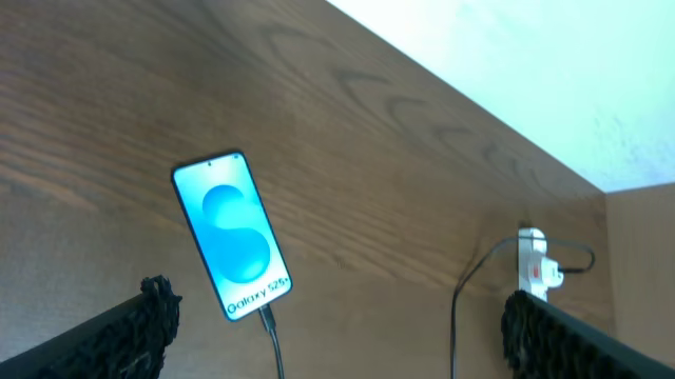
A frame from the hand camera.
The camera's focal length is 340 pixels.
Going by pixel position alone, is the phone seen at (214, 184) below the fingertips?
No.

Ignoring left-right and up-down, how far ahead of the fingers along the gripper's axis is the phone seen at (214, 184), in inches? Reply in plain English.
The remaining forward travel before the fingers are even with the phone seen at (214, 184) is 9.2 inches.

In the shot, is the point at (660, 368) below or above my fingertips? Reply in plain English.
In the shot, the point at (660, 368) is below the fingertips.

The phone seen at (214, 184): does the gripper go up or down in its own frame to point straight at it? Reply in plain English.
In the gripper frame, pointing straight at the phone seen at (214, 184) requires the gripper to move down.

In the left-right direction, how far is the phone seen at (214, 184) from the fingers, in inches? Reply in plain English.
Compared with the fingertips, the phone seen at (214, 184) sits off to the side by 4.8 inches to the left.

